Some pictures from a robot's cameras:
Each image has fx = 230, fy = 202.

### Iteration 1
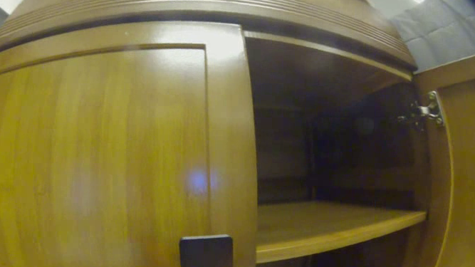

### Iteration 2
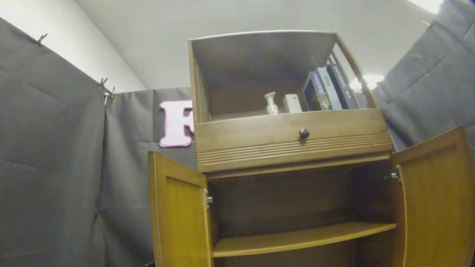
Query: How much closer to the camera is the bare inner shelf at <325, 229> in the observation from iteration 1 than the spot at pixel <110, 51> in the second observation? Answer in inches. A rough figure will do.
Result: 77 in.
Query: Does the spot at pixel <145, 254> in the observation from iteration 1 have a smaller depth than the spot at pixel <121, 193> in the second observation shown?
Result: Yes.
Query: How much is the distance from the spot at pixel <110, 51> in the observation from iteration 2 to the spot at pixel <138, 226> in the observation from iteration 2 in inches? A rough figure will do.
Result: Roughly 87 in.
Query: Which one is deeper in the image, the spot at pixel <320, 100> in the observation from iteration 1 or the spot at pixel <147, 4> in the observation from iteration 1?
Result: The spot at pixel <320, 100> in the observation from iteration 1.
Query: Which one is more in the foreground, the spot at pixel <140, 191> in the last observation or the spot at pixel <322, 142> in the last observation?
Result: The spot at pixel <322, 142> in the last observation.
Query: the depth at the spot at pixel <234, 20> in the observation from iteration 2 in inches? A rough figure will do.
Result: Roughly 87 in.
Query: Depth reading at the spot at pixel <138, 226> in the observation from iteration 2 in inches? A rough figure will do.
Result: Roughly 40 in.
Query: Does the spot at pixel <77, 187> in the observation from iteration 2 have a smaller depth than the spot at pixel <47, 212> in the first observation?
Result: No.
